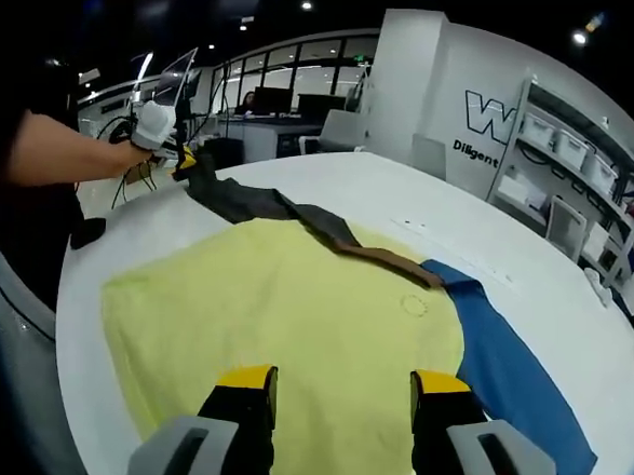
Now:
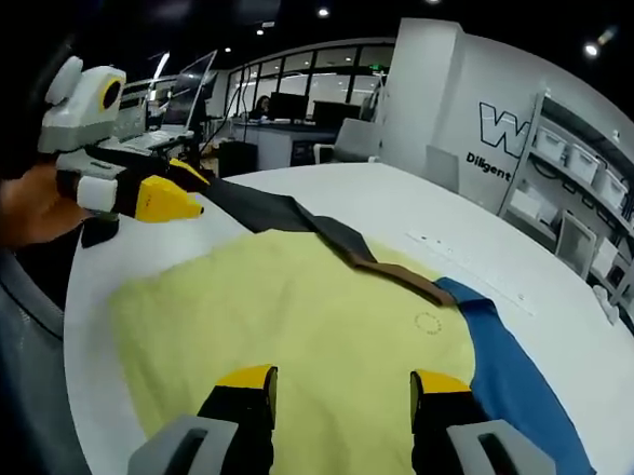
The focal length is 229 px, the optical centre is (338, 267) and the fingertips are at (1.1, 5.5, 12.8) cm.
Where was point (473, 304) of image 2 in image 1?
[460, 286]
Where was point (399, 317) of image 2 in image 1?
[384, 301]
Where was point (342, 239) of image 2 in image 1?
[326, 225]
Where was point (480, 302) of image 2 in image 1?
[467, 284]
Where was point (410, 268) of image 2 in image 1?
[396, 251]
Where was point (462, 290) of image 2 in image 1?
[449, 271]
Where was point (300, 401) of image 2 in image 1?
[289, 390]
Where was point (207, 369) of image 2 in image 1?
[196, 360]
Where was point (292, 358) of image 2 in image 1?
[280, 348]
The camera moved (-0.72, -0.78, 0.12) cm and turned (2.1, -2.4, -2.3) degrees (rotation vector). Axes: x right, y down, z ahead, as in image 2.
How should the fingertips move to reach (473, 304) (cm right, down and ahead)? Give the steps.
In image 1: (460, 286)
Lens distortion: too large to triangulate
Depth by eye ≈ 26.5 cm
Right of the camera ≈ 18.1 cm
Down from the camera ≈ 5.1 cm
From the fingertips = (right, down, depth) - fingertips = (18.1, 5.1, 26.5) - (1.1, 5.5, 12.8) = (17.0, -0.4, 13.7) cm
Between the fingers? no
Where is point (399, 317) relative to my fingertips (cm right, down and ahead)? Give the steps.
In image 1: (384, 301)
Lens distortion: small
Without the rotation = (384, 301) rotated by (-2.1, 2.4, 2.3) degrees = (393, 312)
Parallax in x = 393 - 399 = -6 px, too small to triangulate
Depth by eye ≈ 24.1 cm
Right of the camera ≈ 6.7 cm
Down from the camera ≈ 5.6 cm
From the fingertips = (right, down, depth) - fingertips = (6.7, 5.6, 24.1) - (1.1, 5.5, 12.8) = (5.6, 0.1, 11.3) cm
Between the fingers? no
